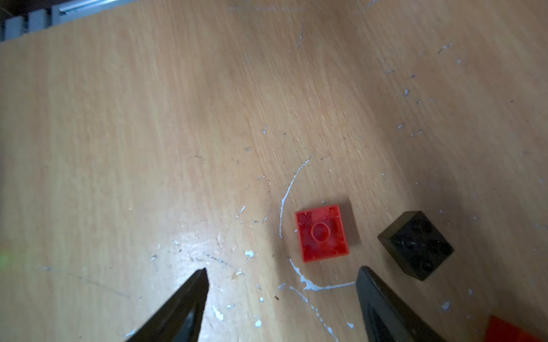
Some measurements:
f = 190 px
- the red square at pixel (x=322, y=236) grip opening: 0.031m
